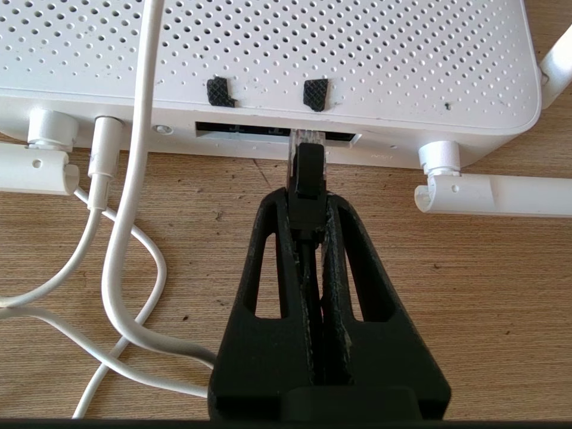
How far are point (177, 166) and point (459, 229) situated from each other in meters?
0.124

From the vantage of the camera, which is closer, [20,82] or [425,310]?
[20,82]

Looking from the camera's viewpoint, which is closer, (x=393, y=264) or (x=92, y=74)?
(x=92, y=74)

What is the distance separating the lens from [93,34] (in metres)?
0.127

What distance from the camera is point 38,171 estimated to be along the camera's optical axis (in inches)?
4.72

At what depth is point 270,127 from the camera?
0.139 m

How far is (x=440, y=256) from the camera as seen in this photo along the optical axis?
16.5 cm

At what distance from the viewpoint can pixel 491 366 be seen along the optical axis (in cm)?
15.4

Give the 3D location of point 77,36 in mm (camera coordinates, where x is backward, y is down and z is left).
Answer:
(-126, -60, 70)

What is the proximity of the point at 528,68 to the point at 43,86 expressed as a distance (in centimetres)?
17.6

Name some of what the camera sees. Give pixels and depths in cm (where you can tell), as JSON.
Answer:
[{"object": "ethernet cable", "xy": [308, 173]}, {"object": "router", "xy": [248, 54], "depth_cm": 13.6}]

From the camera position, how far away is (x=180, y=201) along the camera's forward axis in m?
0.151

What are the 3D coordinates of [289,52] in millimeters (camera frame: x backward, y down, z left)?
(-137, -57, -1)

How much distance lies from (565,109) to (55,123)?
0.232 m

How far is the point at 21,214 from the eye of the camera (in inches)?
5.51

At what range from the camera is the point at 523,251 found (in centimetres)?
17.2

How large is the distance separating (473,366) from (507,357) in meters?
0.016
